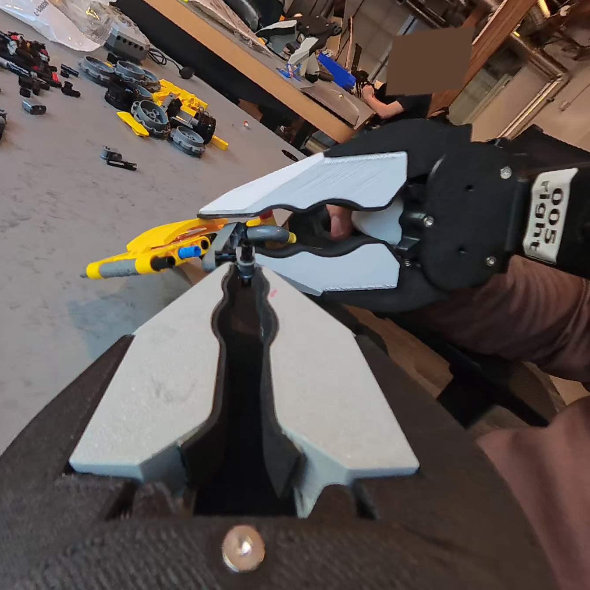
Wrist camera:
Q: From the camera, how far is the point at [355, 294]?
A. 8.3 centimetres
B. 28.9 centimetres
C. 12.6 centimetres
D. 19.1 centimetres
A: D. 19.1 centimetres
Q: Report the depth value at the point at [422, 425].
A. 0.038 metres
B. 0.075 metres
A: B. 0.075 metres
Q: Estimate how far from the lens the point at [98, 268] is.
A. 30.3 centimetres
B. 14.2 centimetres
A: B. 14.2 centimetres
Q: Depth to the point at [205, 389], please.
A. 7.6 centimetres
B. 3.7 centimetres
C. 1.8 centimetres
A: A. 7.6 centimetres
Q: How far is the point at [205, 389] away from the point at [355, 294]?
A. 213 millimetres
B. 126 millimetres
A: B. 126 millimetres
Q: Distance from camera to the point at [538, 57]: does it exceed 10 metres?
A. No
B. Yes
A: A. No
